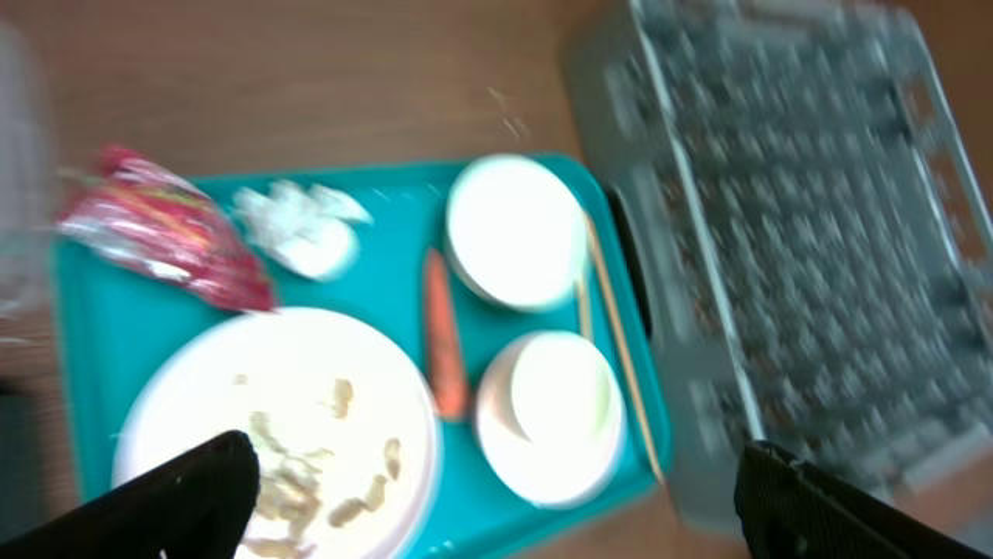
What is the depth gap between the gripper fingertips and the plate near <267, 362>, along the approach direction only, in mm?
approximately 201 millimeters
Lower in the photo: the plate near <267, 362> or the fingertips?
the fingertips
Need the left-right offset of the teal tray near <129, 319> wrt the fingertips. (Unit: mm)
left 230 millimeters
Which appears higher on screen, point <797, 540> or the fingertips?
the fingertips
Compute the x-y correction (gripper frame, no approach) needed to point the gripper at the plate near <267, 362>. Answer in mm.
left 151 millimeters; down 121 millimeters
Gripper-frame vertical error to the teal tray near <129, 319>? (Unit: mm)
down 86 millimeters
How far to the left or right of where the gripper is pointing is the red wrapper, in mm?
left 215 millimeters
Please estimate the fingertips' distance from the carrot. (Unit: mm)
approximately 271 millimeters
